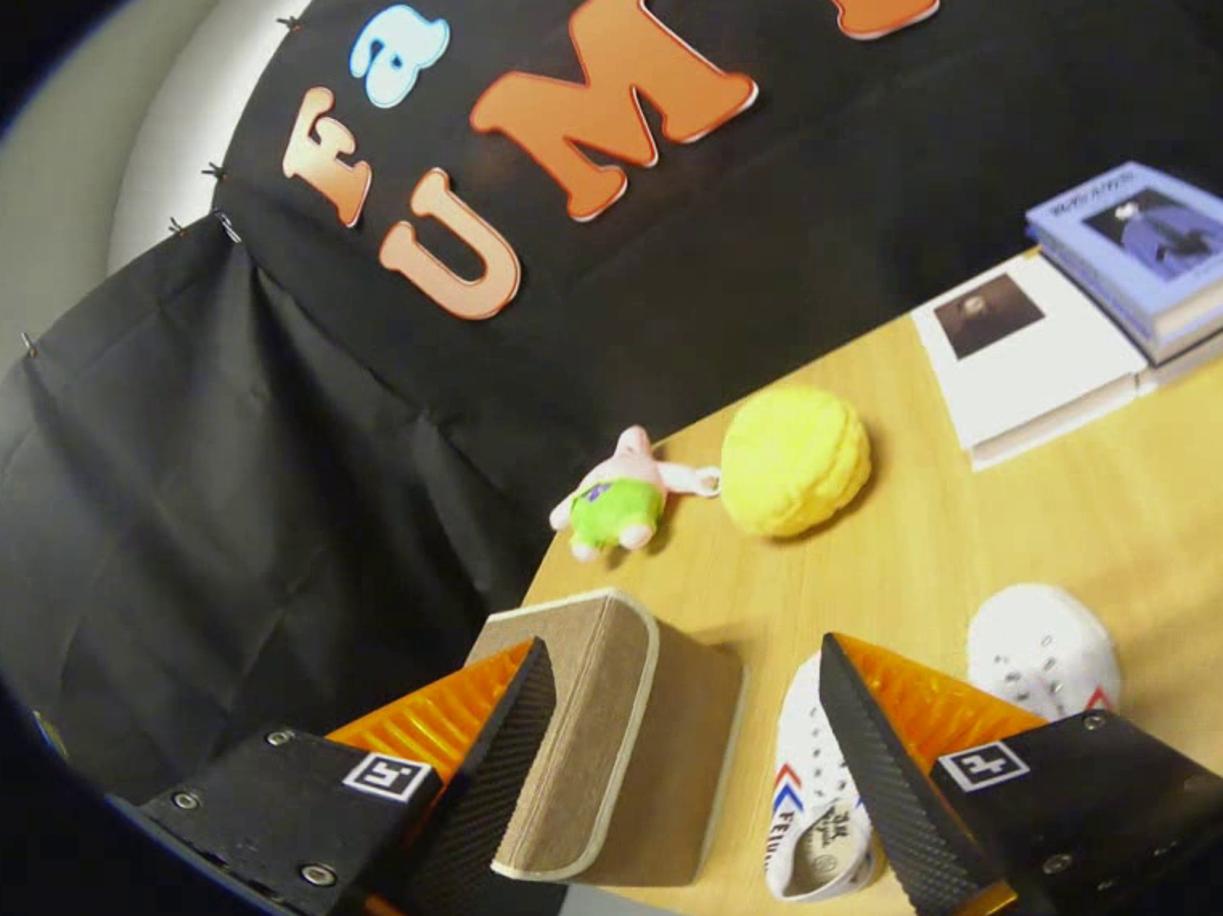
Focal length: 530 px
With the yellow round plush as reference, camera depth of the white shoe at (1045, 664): closer.
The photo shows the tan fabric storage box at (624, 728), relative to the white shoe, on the left.
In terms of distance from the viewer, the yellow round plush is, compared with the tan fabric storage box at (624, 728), farther.
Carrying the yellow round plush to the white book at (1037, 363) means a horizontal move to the right in the frame.
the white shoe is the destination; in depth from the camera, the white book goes closer
